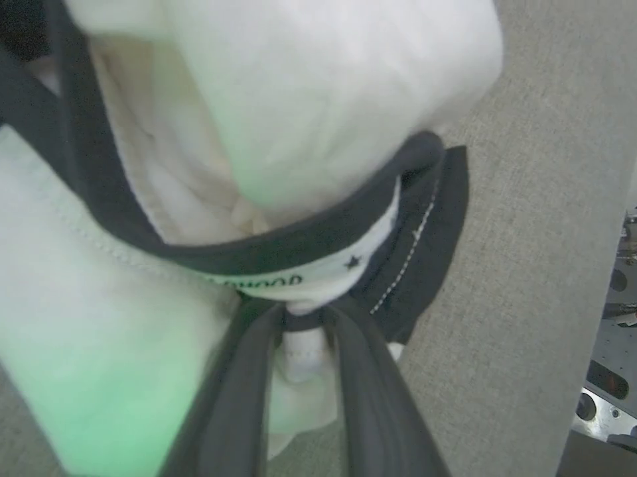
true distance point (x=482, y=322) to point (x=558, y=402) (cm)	5.1
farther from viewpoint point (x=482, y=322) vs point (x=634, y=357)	point (x=634, y=357)
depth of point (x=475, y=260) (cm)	13.4
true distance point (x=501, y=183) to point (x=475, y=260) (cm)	3.8
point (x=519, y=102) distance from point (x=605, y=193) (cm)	6.1
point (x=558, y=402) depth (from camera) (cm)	13.9
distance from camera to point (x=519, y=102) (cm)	15.5
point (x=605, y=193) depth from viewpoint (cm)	16.1
